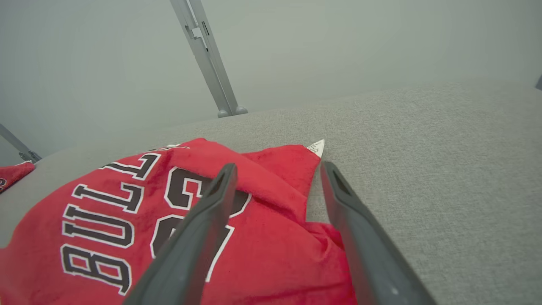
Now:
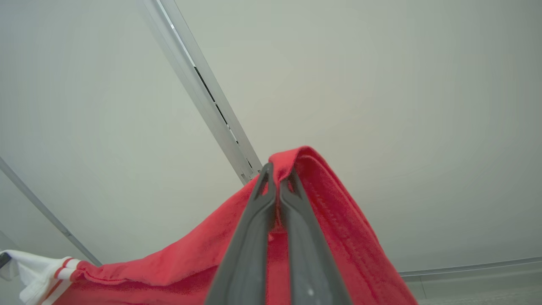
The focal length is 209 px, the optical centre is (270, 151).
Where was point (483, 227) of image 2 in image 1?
[376, 85]
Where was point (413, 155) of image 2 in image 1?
[337, 12]
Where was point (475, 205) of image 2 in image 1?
[373, 65]
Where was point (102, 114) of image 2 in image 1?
out of view
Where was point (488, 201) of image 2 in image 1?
[382, 62]
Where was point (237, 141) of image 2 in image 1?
out of view
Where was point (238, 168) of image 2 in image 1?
[187, 15]
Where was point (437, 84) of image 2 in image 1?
out of view
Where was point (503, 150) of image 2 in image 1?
[398, 14]
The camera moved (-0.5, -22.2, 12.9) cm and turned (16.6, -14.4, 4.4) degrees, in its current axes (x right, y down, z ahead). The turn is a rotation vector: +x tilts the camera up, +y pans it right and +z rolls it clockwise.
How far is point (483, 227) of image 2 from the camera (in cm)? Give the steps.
Match in image 1: (376, 85)
Lens distortion: too large to triangulate
Depth ≈ 43.9 cm
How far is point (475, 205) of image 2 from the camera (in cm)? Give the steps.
Match in image 1: (373, 65)
Lens distortion: too large to triangulate
Depth ≈ 42.5 cm
